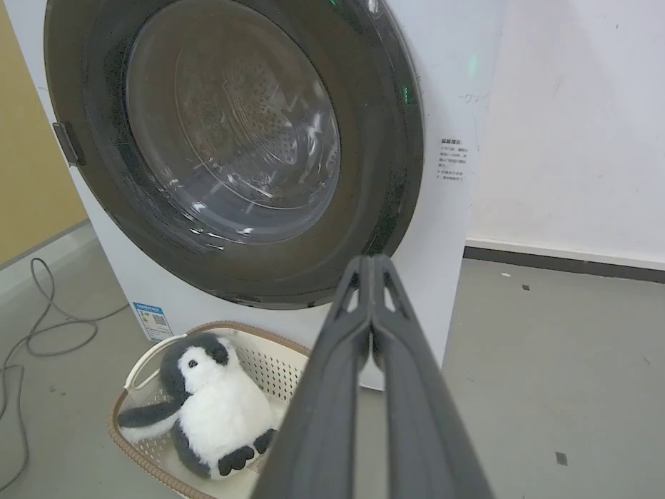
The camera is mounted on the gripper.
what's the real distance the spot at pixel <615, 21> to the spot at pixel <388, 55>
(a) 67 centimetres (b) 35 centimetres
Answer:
a
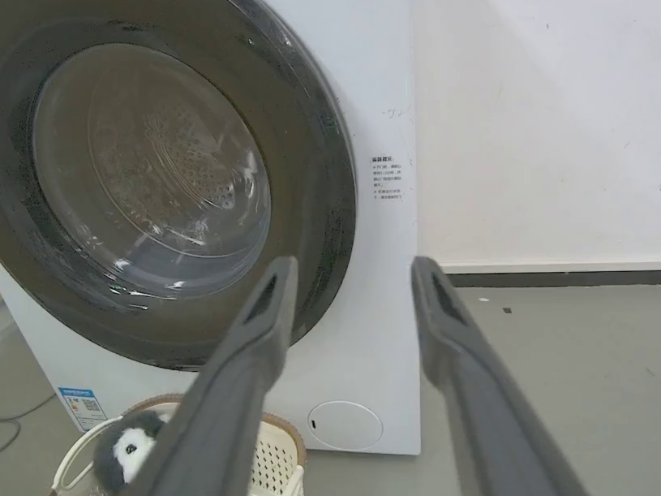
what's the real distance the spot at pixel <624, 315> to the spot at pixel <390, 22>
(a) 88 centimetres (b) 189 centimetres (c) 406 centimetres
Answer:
a
